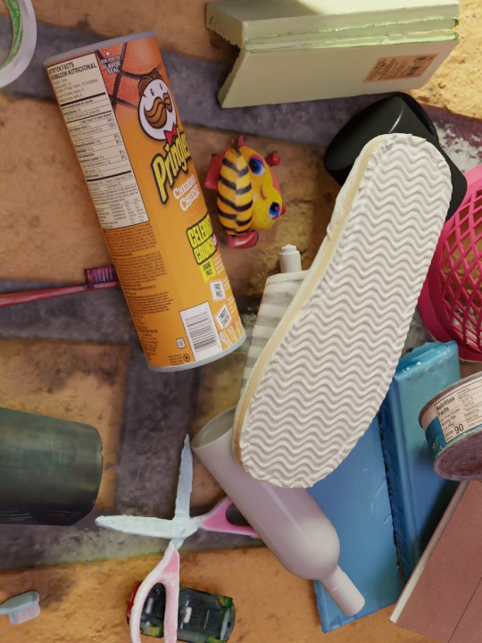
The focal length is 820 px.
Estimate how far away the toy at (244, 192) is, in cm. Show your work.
Edges: (243, 136), (243, 248)
Physical span parallel to the image plane ≈ 8.1 cm
Span in the image = 248 - 136 = 112 px
Depth = focal length × physical span / span in the image = 820 × 8.1 / 112 = 59.3 cm
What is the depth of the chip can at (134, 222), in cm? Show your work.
Edges: (97, 42), (200, 366)
Physical span parallel to the image plane ≈ 23.2 cm
Span in the image = √((200 - 97)² + (366 - 42)²) = 340 px
Depth = focal length × physical span / span in the image = 820 × 23.2 / 340 = 56.0 cm
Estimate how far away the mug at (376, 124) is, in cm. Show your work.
Edges: (327, 146), (466, 191)
Physical span parallel to the image plane ≈ 11.7 cm
Span in the image = √((466 - 327)² + (191 - 146)²) = 146 px
Depth = focal length × physical span / span in the image = 820 × 11.7 / 146 = 65.7 cm
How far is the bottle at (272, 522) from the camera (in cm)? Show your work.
Edges: (207, 422), (362, 607)
Physical span parallel to the image plane ≈ 19.2 cm
Span in the image = √((362 - 207)² + (607 - 422)²) = 241 px
Depth = focal length × physical span / span in the image = 820 × 19.2 / 241 = 65.3 cm
